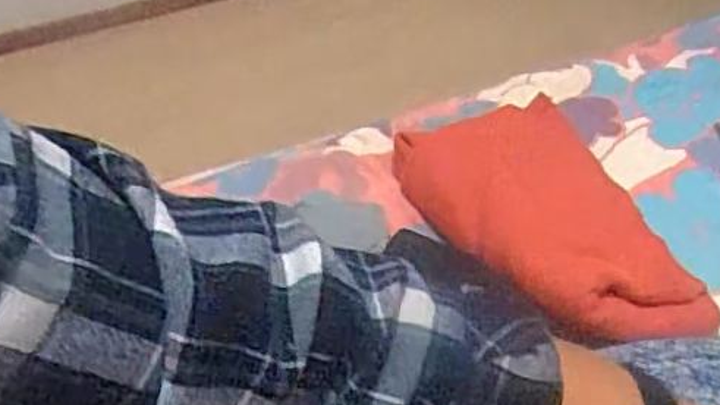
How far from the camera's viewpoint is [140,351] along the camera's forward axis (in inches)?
9.95

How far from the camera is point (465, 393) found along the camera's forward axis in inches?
12.59

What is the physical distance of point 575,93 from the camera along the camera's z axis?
29.93 inches

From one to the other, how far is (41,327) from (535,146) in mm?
506

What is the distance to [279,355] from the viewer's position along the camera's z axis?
0.933ft

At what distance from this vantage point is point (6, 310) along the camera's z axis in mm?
222

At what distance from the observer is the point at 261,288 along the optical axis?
0.282m

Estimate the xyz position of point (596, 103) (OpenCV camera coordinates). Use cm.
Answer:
(22.1, -9.2, 74.4)

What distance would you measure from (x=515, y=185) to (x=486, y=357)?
34.9 cm

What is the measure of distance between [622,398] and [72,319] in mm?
228

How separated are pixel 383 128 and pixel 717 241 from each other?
0.311 meters

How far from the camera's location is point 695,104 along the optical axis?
71.6 centimetres

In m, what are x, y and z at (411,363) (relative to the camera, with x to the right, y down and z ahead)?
(0.021, 0.063, 0.319)

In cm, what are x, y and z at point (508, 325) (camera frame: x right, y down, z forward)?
(6.1, 5.0, 32.8)

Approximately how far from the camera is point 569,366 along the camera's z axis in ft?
1.110

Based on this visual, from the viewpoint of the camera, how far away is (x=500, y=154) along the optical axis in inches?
26.35
